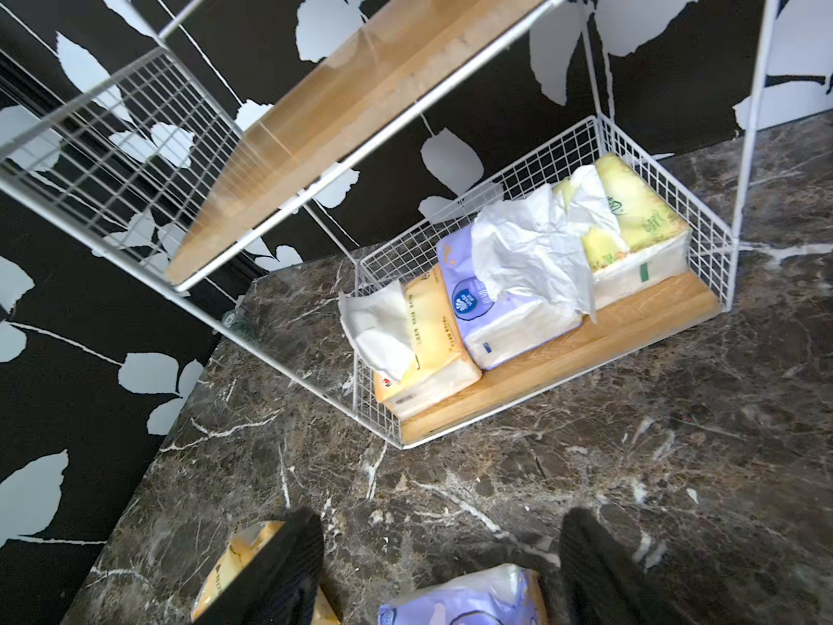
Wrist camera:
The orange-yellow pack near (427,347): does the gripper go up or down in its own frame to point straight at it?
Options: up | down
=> down
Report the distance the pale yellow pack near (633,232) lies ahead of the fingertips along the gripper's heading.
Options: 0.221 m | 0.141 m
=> 0.221 m
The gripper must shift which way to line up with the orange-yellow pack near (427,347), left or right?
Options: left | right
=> left
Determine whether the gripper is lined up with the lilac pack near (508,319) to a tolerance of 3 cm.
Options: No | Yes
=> No
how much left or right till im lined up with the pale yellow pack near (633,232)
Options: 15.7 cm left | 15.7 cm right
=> 15.7 cm right
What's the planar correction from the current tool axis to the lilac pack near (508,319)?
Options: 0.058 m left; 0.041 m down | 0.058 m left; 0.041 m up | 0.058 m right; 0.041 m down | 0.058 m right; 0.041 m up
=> 0.058 m right; 0.041 m down
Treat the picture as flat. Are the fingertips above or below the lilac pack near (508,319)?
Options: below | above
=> below
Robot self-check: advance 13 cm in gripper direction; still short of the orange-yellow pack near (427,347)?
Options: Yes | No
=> Yes
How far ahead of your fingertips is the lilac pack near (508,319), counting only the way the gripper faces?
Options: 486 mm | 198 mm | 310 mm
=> 198 mm
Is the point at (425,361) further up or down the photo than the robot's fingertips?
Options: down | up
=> up
